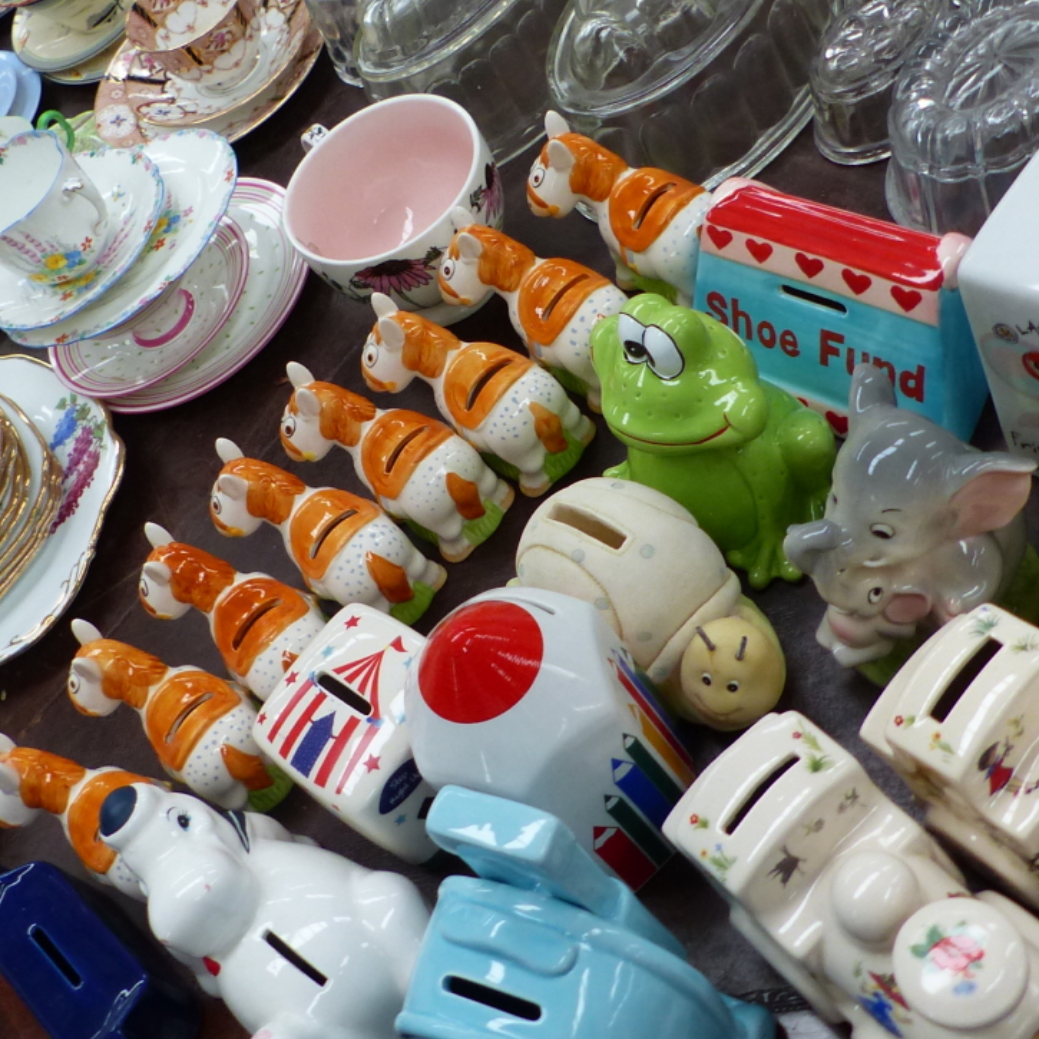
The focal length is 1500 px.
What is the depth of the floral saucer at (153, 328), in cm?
131.5
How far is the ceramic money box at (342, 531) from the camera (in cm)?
104.8
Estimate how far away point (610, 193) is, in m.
1.058
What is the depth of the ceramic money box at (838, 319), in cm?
92.6
